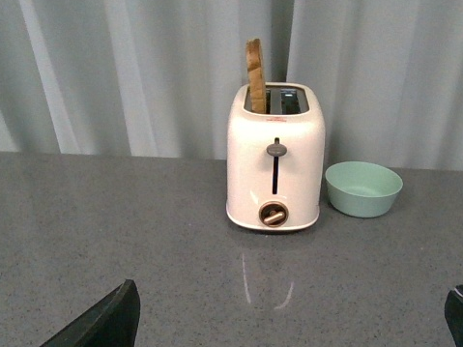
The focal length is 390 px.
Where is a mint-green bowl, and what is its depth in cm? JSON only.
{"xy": [361, 199], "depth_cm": 56.5}
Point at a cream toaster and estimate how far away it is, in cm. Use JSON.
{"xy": [275, 147], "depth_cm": 45.8}
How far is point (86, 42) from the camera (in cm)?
67.6
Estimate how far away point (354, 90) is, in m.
0.687
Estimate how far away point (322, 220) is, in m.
0.587
